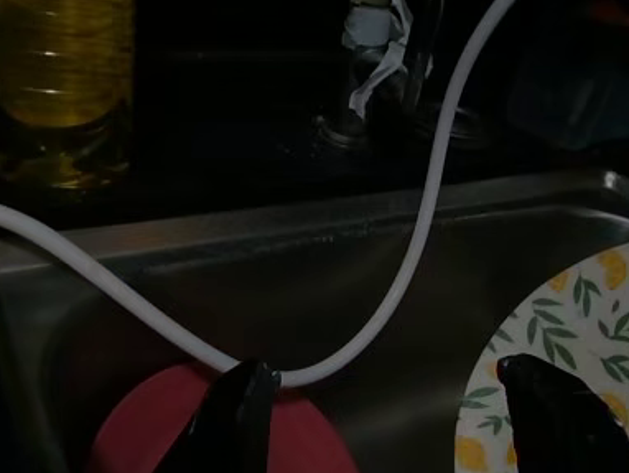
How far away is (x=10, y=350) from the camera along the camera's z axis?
302 mm

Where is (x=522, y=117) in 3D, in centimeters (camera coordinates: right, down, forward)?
(18.3, -10.4, 58.7)

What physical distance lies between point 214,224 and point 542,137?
32.5 cm

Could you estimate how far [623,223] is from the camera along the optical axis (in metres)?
0.555

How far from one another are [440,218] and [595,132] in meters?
0.203

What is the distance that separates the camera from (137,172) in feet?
1.336

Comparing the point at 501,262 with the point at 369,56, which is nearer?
the point at 369,56

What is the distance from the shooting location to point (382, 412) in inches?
20.81

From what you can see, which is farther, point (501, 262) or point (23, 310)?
point (501, 262)

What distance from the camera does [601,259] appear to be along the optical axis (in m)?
0.290

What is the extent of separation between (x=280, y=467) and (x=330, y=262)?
5.71 inches

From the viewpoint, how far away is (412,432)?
0.534 m

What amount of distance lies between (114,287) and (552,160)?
0.388 meters

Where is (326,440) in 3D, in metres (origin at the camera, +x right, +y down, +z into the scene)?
(0.009, 0.143, 0.456)

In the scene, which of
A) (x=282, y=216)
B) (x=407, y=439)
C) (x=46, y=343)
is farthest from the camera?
(x=407, y=439)

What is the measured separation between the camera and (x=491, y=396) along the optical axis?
0.950 ft

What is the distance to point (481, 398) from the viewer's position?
11.44 inches

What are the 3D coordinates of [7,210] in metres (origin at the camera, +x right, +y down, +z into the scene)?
(-0.152, -0.013, 0.333)

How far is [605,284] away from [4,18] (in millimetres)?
316

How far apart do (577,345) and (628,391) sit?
0.091ft

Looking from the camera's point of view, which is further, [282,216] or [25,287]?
[282,216]

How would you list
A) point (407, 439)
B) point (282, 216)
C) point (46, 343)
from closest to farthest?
1. point (46, 343)
2. point (282, 216)
3. point (407, 439)

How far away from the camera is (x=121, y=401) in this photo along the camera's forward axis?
376mm
